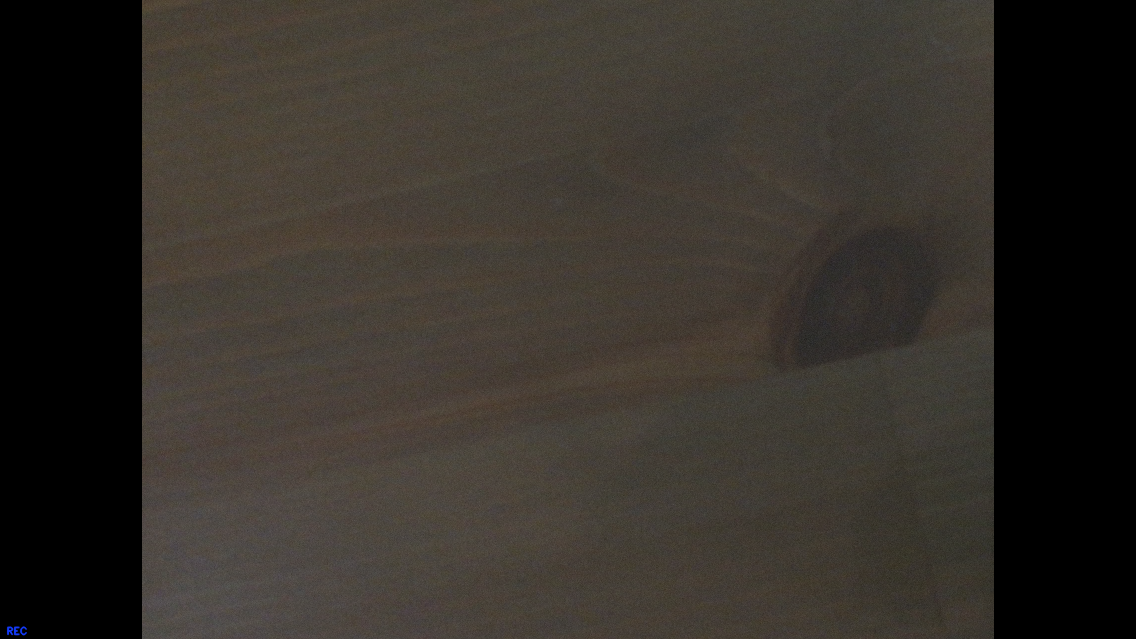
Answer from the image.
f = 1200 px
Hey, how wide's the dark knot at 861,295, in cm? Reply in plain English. For the dark knot at 861,295, the width is 2.3 cm.
